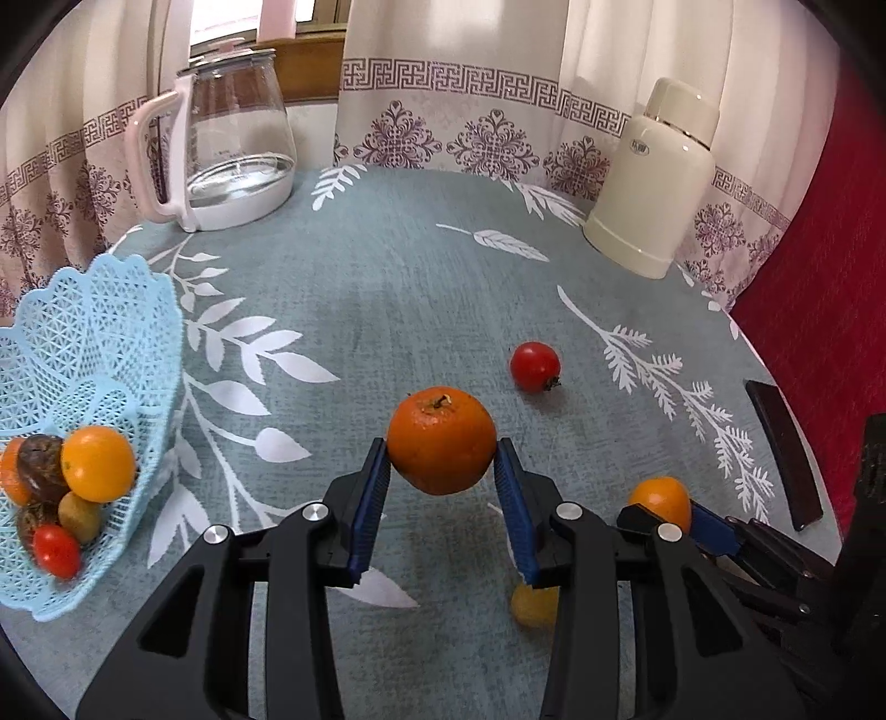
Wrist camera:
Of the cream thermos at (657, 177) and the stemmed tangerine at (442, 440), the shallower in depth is the stemmed tangerine.
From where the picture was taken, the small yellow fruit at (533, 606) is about 10.2 cm away.
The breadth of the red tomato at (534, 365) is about 3.0 cm.
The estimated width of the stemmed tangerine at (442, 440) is 3.7 cm.
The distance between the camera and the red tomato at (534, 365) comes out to 18.6 cm.
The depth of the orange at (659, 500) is 12.9 cm.
